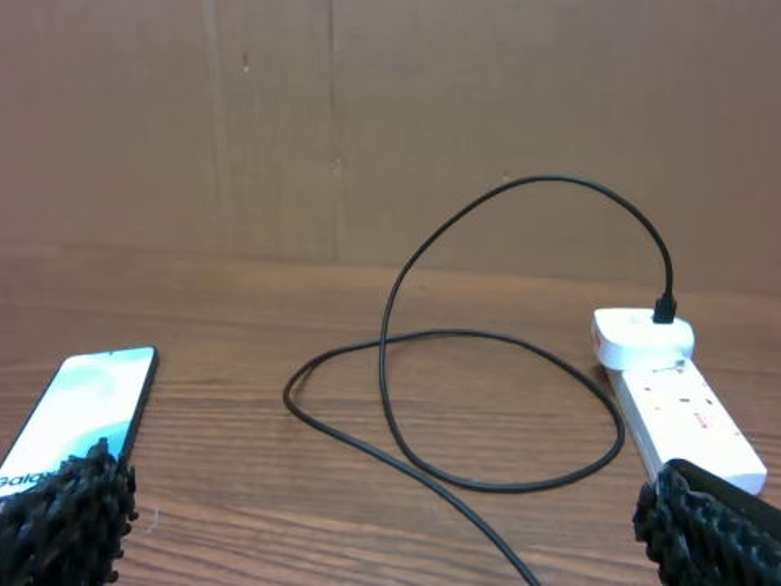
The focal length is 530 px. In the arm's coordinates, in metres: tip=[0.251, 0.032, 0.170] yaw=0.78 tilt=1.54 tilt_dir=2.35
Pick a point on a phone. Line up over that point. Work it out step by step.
Phone: pixel (88, 409)
Going straight down, the gripper lands: below the picture
Gap right in the picture ≈ -0.226 m
Gap up in the picture ≈ 0.231 m
Picture right, in the arm's axes = (cos(yaw), sin(yaw)) = (cos(0.78), sin(0.78)) = (0.711, 0.703)
Picture up, in the arm's axes = (-sin(yaw), cos(yaw)) = (-0.703, 0.711)
Move = gap right * picture right + gap up * picture up = -0.226 * (0.711, 0.703) + 0.231 * (-0.703, 0.711) = (-0.323, 0.005) m
New position = tip + move = (0.251, 0.032) + (-0.323, 0.005) = (-0.072, 0.037) m
Length of the move = sqrt((-0.323)^2 + 0.005^2) = 0.323 m
Lined up before moving (within 0.02 m)? 0.323 >= 0.02, so no
